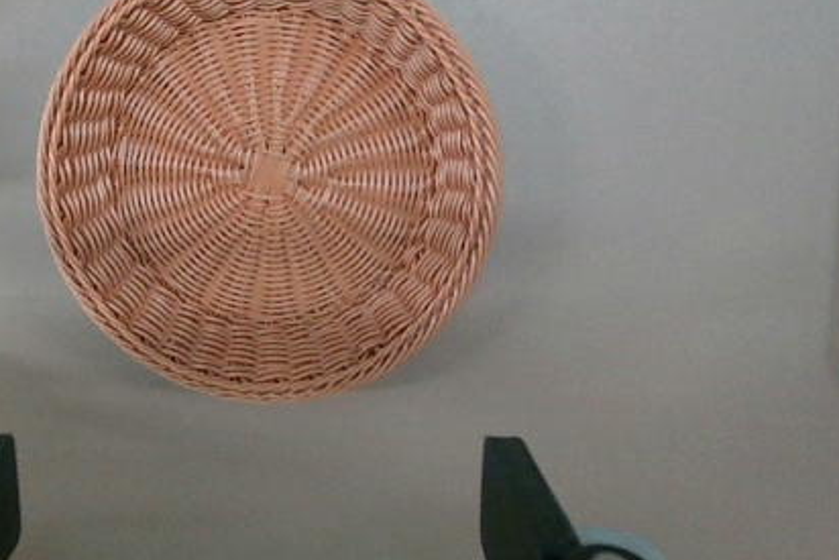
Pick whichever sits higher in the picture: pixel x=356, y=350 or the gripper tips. Pixel x=356, y=350.
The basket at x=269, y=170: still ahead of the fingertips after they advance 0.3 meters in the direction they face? Yes.
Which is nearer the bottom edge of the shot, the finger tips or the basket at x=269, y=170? The finger tips.
